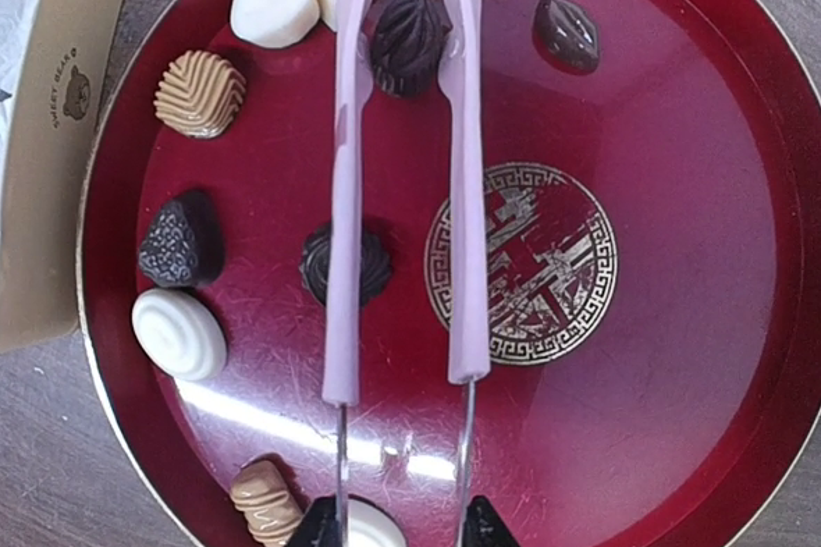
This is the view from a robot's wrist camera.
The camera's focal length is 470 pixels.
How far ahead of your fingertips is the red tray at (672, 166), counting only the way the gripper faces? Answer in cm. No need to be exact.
10 centimetres
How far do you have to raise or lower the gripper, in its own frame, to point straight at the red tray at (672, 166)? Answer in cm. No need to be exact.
6 centimetres up
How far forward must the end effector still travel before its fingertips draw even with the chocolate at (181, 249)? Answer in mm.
68 millimetres
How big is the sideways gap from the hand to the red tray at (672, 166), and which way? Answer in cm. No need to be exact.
11 centimetres right
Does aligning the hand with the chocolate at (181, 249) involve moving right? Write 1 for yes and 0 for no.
0
